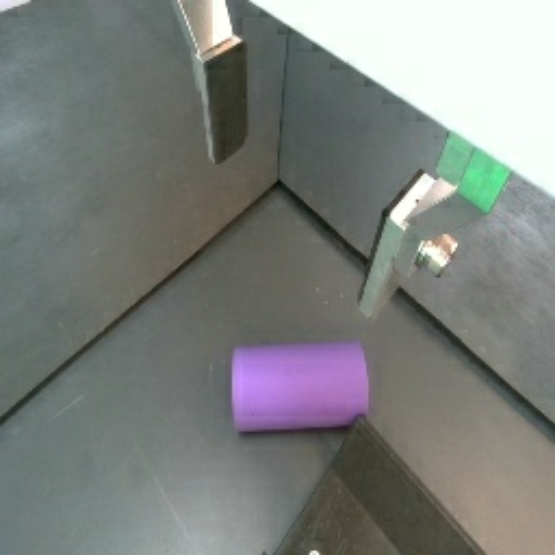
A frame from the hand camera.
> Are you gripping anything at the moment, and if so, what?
No, I don't appear to be gripping anything.
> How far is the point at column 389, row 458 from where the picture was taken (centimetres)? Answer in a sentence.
The point at column 389, row 458 lies at roughly 23.6 centimeters from the camera.
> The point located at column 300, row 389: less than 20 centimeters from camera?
No
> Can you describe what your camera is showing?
A purple cylinder lies on a dark grey surface near a corner between two grey walls, with metal gripper parts and a white panel above and a dark angular piece at the bottom.
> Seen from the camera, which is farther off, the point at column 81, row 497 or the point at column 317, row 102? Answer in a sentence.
Between the point at column 81, row 497 and the point at column 317, row 102, the one lying at greater depth is the point at column 317, row 102.
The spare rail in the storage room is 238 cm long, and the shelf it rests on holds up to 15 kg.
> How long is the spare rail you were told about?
238 cm long
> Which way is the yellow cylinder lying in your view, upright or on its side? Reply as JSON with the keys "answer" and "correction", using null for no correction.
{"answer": "on its side", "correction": "The cylinder is purple, not yellow."}
